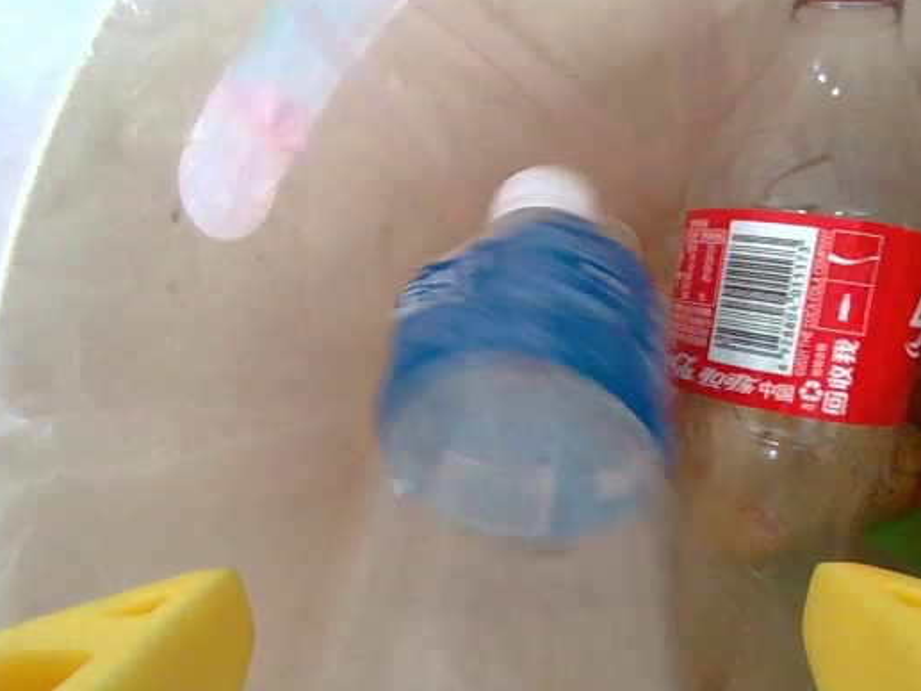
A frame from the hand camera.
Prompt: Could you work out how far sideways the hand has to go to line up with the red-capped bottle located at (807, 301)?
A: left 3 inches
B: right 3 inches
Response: B

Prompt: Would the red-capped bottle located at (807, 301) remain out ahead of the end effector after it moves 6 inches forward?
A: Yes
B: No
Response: B

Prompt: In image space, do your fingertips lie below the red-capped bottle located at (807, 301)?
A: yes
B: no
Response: A

